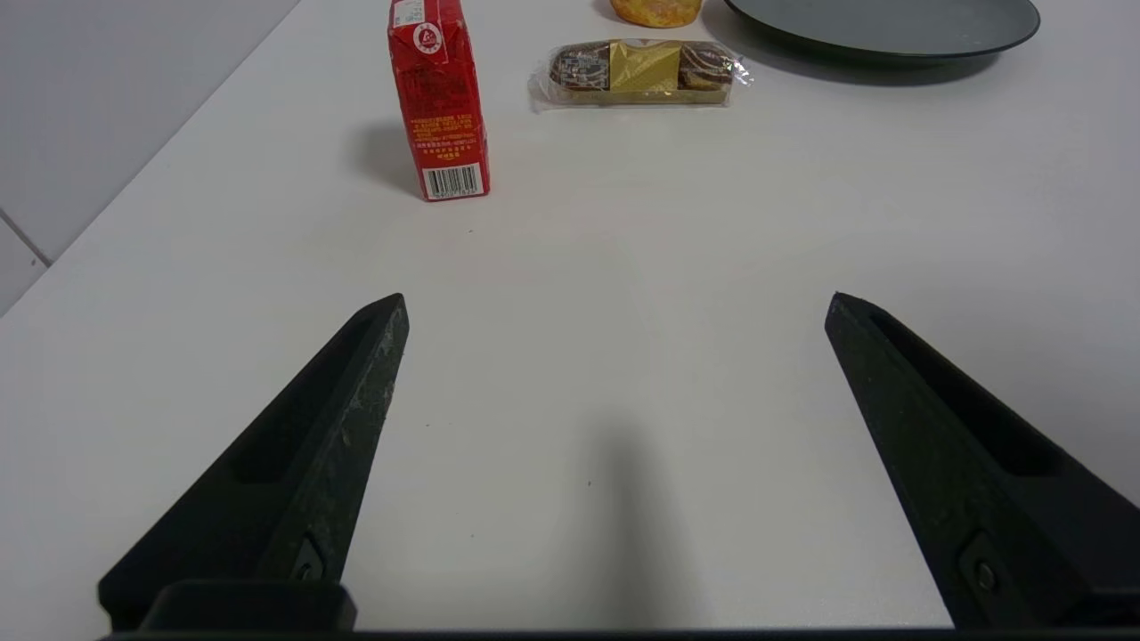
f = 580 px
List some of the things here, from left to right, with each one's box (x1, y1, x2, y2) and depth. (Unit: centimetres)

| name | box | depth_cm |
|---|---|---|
| red drink carton | [388, 0, 490, 200] | 24.6 |
| wrapped chocolate snack cake | [537, 40, 742, 105] | 34.9 |

